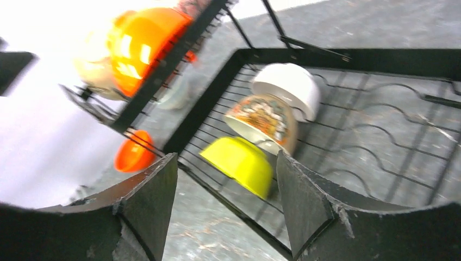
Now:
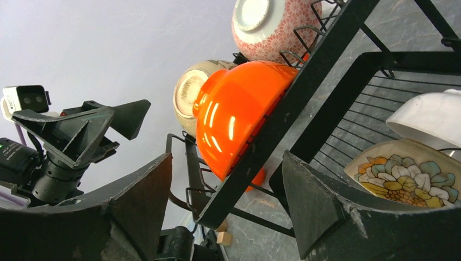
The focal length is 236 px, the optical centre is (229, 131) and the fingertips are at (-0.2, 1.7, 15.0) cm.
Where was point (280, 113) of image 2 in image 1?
[182, 41]
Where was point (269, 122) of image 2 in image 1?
[174, 47]
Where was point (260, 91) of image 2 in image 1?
[166, 23]
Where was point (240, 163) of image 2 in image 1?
[152, 74]
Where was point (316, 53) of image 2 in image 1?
[208, 6]
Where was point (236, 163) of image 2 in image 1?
[148, 75]
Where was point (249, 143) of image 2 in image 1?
[159, 60]
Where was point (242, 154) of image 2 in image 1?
[154, 67]
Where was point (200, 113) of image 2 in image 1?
[114, 46]
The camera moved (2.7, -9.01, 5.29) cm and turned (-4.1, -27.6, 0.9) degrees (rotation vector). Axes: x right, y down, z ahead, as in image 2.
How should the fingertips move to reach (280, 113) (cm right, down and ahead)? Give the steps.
Match in image 1: (182, 41)
Lens distortion: small
With the camera's turn undone = (182, 41) rotated by (4.1, 27.6, -0.9) degrees = (297, 19)
Disparity in y = 19 - 113 = -94 px
Pixels from centre = 19 - 131 = -112 px
Depth = (focal length * move down - pixels from centre * move ahead) / disparity = (236 * (-9.01) - (-112) * 5.29) / (-94) = (-2126.36 - (-592.48)) / (-94) = -1533.88 / (-94) = 16.3 cm
Right of the camera = (x - centre x) * depth / focal length = (280 - 229) * 16.3 / 236 = 3.5 cm
Down from the camera = (y - centre y) * depth / focal length = (113 - 131) * 16.3 / 236 = -1.2 cm
From the fingertips = (right, down, depth) - fingertips = (3.5, -1.2, 16.3) - (-0.2, 1.7, 15.0) = (3.7, -2.9, 1.3) cm
Would closing now pinch that exact spot? no
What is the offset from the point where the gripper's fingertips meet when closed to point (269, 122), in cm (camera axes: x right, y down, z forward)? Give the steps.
Match in image 1: (174, 47)
Lens distortion: small
With the camera's turn undone = (174, 47) rotated by (4.1, 27.6, -0.9) degrees = (289, 27)
Disparity in y = 27 - 122 = -95 px
Pixels from centre = 27 - 131 = -104 px
Depth = (focal length * move down - pixels from centre * move ahead) / disparity = (236 * (-9.01) - (-104) * 5.29) / (-95) = (-2126.36 - (-550.16)) / (-95) = -1576.2 / (-95) = 16.6 cm
Right of the camera = (x - centre x) * depth / focal length = (269 - 229) * 16.6 / 236 = 2.8 cm
Down from the camera = (y - centre y) * depth / focal length = (122 - 131) * 16.6 / 236 = -0.6 cm
From the fingertips = (right, down, depth) - fingertips = (2.8, -0.6, 16.6) - (-0.2, 1.7, 15.0) = (3.0, -2.3, 1.6) cm
Would closing now pinch that exact spot? no
